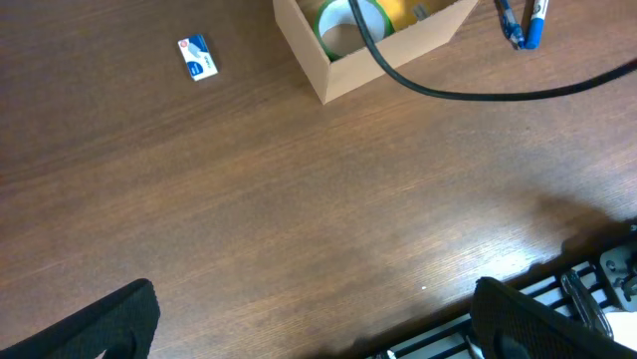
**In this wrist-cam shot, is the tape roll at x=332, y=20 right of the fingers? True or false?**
True

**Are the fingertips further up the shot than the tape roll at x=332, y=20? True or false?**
False

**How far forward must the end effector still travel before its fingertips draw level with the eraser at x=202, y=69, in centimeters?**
34.4

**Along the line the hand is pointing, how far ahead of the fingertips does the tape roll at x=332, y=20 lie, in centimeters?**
38.3

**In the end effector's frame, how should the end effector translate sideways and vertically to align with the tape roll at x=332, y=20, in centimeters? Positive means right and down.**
1.7, -7.4

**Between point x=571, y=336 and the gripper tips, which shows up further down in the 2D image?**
Point x=571, y=336

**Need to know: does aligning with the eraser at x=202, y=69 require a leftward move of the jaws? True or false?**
True

